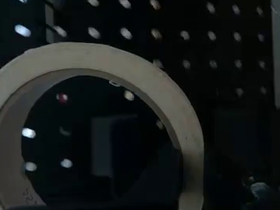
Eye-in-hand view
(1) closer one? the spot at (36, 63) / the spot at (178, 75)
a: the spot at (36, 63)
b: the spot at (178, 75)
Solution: a
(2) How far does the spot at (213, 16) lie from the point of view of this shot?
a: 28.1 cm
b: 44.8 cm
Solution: a
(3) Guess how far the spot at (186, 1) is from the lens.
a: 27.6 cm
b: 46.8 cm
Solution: a
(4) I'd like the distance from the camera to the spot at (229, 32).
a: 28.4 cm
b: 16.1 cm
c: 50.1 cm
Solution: a
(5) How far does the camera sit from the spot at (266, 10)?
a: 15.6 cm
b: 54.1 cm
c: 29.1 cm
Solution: c
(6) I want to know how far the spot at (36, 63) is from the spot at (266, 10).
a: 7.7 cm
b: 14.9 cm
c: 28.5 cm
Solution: c
